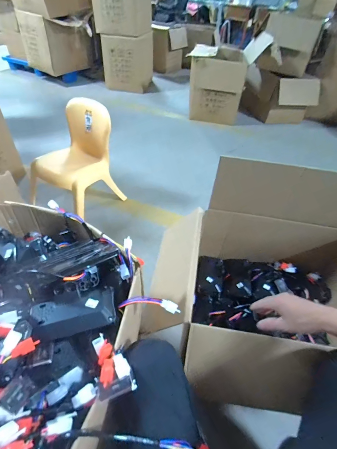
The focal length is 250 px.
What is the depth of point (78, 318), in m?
0.436
